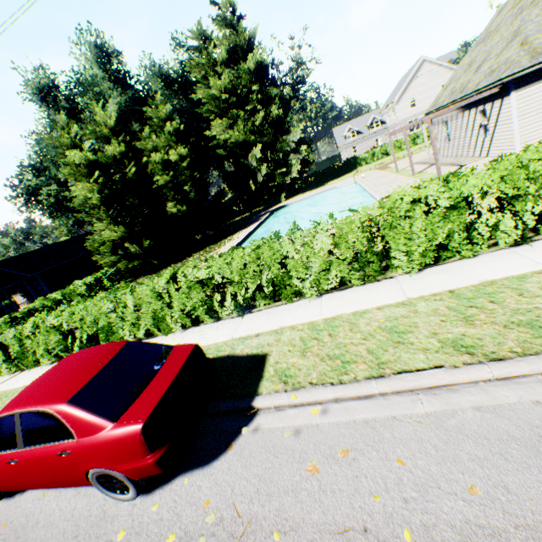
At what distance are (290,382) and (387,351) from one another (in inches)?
63.8

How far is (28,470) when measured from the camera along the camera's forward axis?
12.4ft

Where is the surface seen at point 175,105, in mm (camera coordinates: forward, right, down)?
(51312, -18040, -31349)

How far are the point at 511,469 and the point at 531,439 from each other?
0.41 meters

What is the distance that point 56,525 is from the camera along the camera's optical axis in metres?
3.74

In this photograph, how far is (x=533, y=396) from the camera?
9.76 feet

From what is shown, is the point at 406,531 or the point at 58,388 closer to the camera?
the point at 406,531

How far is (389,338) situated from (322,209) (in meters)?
27.9

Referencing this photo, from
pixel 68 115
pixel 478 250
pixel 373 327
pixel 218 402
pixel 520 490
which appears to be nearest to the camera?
pixel 520 490

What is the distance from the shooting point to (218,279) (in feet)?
23.6

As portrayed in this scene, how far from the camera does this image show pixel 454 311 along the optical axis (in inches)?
178

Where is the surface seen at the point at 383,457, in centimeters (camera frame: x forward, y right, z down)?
(297, 123, 205)

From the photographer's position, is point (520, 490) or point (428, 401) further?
point (428, 401)

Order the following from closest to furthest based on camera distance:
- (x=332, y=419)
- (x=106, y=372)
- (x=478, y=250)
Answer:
(x=332, y=419), (x=106, y=372), (x=478, y=250)

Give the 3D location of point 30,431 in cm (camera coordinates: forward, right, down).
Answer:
(372, -330, 220)

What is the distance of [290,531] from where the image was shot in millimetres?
2672

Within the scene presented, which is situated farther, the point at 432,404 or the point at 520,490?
the point at 432,404

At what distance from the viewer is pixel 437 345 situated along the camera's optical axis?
3.99 meters

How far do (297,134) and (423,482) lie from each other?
37.8m

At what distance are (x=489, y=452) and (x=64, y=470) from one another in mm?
5064

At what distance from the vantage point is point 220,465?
3641 mm

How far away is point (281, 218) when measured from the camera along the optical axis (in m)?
33.9

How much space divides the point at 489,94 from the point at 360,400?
54.9 ft
